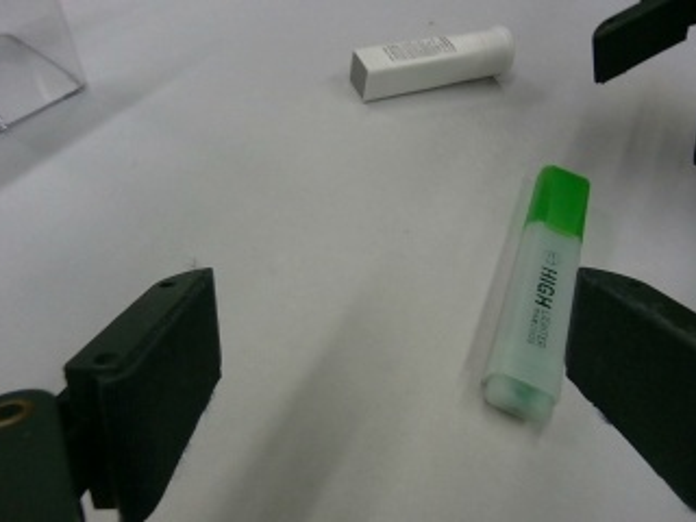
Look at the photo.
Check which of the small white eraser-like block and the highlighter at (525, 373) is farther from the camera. the small white eraser-like block
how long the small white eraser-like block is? 9.0 cm
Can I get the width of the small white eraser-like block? 2.4 cm
